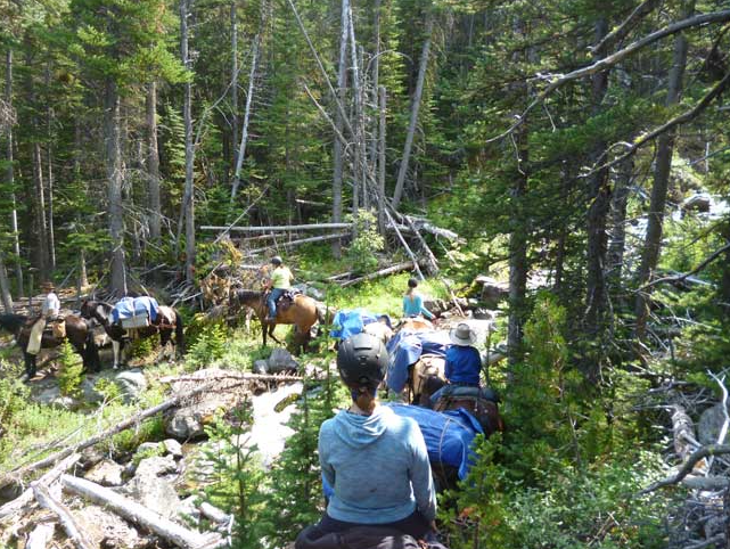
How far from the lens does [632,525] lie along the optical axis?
3609 mm

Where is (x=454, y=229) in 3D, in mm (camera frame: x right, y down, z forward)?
(1409, -704, 8298)

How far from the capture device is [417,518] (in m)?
2.89

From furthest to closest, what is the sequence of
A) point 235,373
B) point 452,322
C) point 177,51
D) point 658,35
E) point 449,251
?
point 177,51, point 449,251, point 452,322, point 235,373, point 658,35

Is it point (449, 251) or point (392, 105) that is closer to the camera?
point (449, 251)

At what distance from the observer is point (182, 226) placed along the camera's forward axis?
20.8 metres

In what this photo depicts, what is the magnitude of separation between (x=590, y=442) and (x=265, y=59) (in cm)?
2712

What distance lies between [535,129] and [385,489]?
7208 mm

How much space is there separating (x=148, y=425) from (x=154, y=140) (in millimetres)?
12716

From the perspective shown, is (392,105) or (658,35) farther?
(392,105)

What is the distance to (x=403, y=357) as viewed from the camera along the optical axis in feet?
25.7

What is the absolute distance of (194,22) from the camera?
2426cm

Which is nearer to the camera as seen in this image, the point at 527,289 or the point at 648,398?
the point at 648,398

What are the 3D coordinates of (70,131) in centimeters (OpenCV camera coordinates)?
(-1366, -662, 2453)

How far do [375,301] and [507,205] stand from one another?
375 inches

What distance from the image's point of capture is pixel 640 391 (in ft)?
18.7

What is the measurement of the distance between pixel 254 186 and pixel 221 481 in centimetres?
2250

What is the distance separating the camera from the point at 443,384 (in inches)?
290

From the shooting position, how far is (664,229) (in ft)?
36.3

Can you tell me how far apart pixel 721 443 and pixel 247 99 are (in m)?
24.3

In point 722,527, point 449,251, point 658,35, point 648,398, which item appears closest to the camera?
point 658,35

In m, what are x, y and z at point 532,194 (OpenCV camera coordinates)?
(2.21, -1.06, 6.99)

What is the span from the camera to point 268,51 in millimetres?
27292
